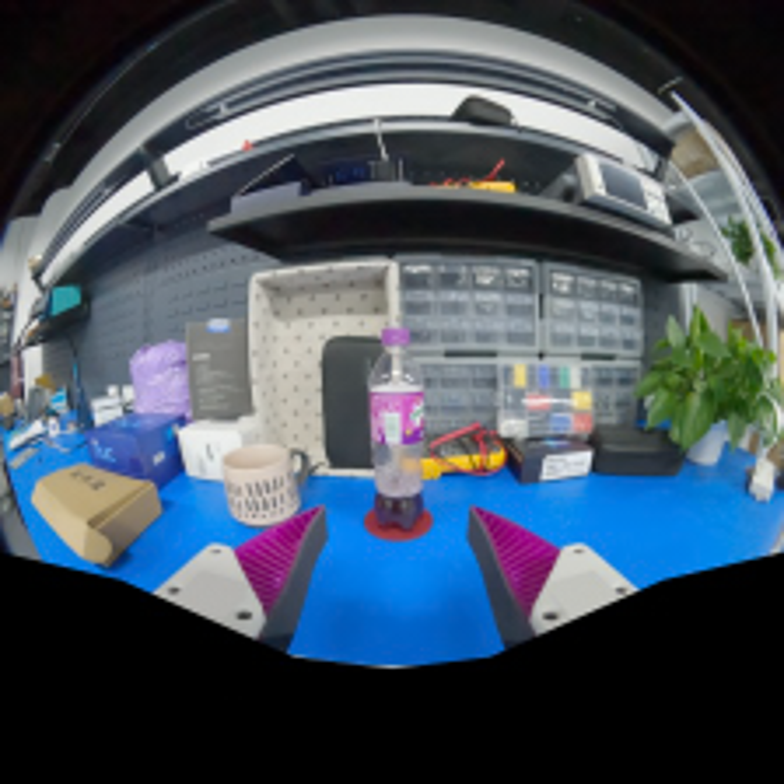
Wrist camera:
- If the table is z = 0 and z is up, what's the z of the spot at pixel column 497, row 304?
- 29 centimetres
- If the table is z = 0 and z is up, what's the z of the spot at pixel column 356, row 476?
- 0 centimetres
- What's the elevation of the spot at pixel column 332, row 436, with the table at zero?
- 7 centimetres
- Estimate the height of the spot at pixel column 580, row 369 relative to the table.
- 17 centimetres
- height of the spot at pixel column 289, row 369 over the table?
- 18 centimetres
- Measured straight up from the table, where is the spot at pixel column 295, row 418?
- 8 centimetres
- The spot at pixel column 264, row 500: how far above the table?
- 5 centimetres
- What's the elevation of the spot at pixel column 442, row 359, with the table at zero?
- 19 centimetres
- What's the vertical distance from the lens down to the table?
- 23 centimetres
